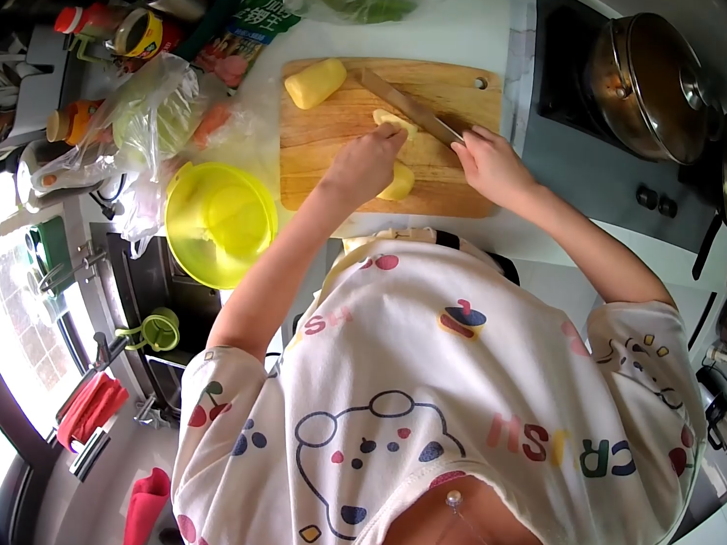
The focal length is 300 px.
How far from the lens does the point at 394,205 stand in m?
0.471

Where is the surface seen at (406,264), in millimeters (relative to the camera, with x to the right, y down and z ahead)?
(46, -8, 325)

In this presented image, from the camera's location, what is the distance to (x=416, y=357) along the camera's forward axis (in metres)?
0.238

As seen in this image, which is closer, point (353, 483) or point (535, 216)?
point (353, 483)

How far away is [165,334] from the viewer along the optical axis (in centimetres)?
78.1

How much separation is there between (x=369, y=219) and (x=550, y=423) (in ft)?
1.353

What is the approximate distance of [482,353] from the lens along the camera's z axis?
8.56 inches

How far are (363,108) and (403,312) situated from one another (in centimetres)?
32.6

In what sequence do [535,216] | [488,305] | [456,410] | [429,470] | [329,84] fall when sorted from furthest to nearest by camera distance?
[329,84] > [535,216] > [488,305] > [456,410] > [429,470]

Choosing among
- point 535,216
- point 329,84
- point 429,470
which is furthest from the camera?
point 329,84

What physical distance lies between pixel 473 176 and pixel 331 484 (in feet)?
1.150

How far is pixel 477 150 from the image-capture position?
317 mm

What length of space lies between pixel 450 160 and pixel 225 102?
380 mm

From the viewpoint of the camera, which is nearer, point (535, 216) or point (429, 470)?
point (429, 470)

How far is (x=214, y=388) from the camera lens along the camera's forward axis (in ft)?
0.805

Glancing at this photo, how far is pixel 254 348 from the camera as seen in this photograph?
0.346 meters

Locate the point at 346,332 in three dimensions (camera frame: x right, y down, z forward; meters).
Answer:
(-0.014, 0.051, 0.255)

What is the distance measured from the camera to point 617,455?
0.394 ft

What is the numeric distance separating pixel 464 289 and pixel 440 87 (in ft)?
1.078

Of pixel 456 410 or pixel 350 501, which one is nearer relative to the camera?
pixel 350 501

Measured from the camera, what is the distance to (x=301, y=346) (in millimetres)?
256

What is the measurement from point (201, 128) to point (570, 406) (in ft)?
1.903

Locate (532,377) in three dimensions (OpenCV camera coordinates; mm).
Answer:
(120, 76, 184)
